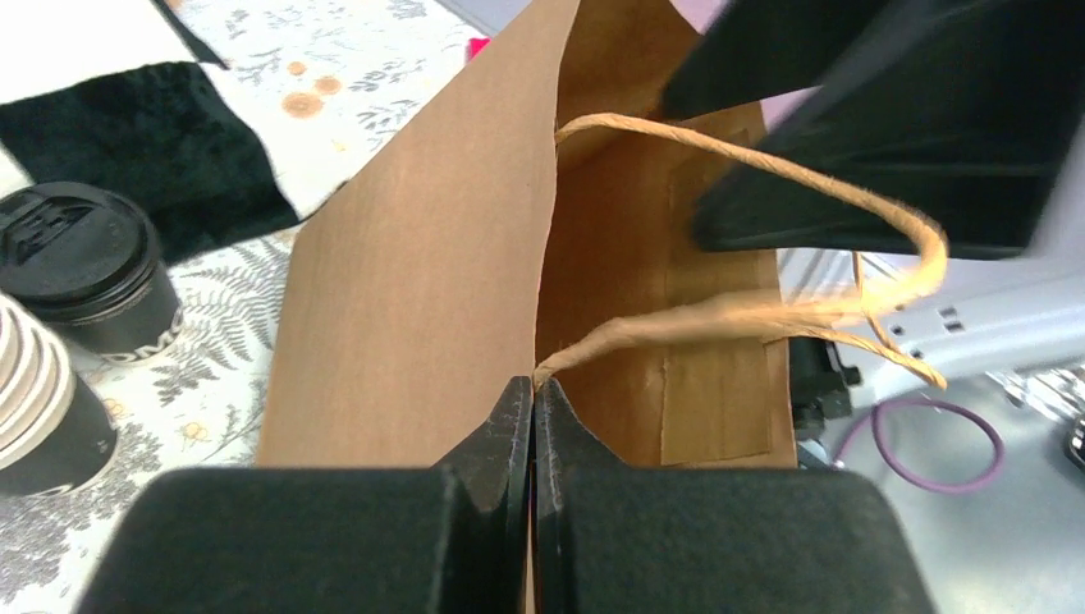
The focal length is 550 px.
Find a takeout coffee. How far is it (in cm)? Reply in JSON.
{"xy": [85, 275], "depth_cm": 30.9}
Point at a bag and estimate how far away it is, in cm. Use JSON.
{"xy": [491, 243], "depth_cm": 17.3}
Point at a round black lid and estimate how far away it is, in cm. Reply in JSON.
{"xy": [73, 230], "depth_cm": 31.9}
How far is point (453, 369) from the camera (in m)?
0.17
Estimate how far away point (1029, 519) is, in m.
0.53
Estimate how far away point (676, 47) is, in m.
0.20
